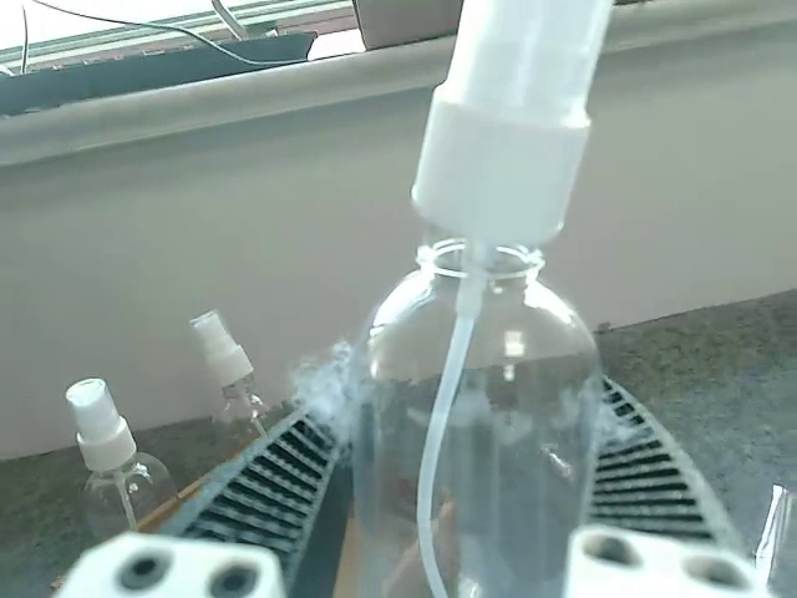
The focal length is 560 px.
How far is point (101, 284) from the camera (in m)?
0.449
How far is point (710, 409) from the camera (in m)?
0.385
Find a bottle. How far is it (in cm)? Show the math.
Location: (128, 485)
Opposite edges: (89, 379), (137, 525)
Size in the image = √((137 − 89)² + (525 − 379)²) = 154 px
Actual size ≈ 7.5 cm
Depth = focal length × actual size / size in the image = 560 × 7.5 / 154 = 27.3 cm
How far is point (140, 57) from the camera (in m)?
0.386
